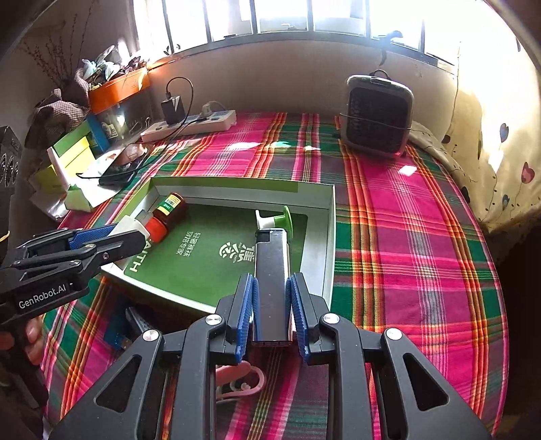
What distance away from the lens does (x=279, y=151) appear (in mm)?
324

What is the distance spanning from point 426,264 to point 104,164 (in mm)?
560

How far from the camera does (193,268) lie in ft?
0.630

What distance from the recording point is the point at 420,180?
0.859 ft

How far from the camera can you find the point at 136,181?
0.316m

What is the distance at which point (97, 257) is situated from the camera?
9.1cm

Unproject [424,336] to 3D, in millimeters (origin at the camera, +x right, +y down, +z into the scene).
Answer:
(135, 95, 125)

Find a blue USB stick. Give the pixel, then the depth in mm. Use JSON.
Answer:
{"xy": [116, 333], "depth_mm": 135}

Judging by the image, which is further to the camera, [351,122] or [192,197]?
[351,122]

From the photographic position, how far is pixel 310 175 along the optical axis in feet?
0.907

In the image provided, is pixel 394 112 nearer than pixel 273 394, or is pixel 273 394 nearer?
pixel 273 394

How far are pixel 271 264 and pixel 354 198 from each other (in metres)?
0.163

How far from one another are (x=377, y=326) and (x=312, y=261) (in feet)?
0.279

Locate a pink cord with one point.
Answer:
(243,382)

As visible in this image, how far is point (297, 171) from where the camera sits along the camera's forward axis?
28.5 cm

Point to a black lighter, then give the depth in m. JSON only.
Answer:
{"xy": [272, 281], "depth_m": 0.123}

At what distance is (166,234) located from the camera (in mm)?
223

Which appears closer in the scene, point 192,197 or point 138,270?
point 138,270

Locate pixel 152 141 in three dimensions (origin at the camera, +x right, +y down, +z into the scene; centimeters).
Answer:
(-29.6, -21.7, 43.8)

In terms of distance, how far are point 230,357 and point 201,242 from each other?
16.3 centimetres
